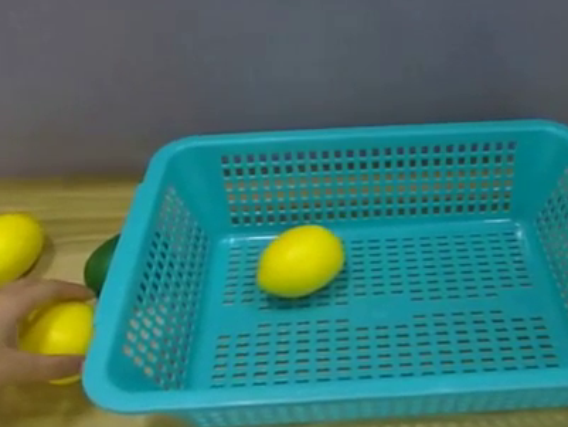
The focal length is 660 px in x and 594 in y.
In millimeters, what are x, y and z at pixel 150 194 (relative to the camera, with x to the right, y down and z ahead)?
(-98, -17, 508)

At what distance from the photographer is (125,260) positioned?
1.522 feet

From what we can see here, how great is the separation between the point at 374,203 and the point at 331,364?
0.161m

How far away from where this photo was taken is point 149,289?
0.476 metres

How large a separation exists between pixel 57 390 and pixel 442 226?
1.095 ft

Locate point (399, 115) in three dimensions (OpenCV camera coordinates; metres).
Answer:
(0.358, -0.341, 2.021)

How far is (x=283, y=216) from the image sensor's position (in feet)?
1.944

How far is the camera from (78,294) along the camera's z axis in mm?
489

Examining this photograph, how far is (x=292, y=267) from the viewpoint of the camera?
1.702 feet

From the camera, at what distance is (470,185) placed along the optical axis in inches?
22.15

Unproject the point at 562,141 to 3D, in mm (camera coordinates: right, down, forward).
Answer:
(225, -64, 509)

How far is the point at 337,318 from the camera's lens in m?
0.530

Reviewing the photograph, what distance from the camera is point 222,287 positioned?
0.562 m

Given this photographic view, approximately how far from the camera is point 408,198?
57.3 centimetres
